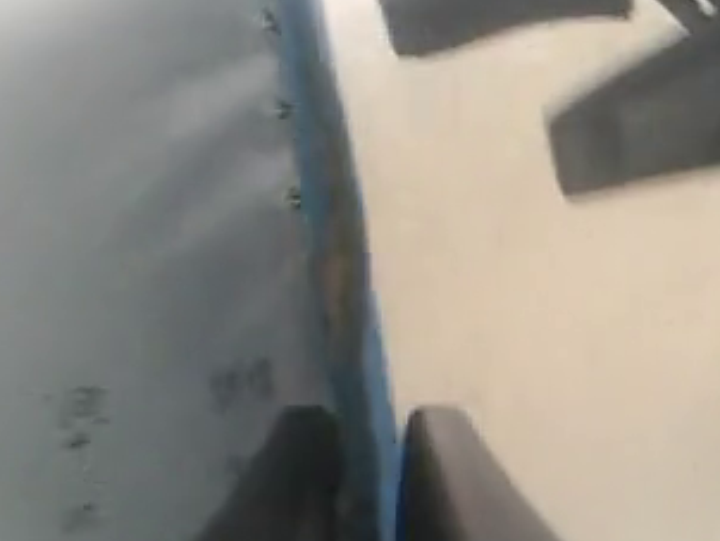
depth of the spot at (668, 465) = 40 cm
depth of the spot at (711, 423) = 44 cm
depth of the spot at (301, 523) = 10 cm
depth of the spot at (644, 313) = 42 cm
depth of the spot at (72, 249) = 23 cm
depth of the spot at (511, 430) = 33 cm
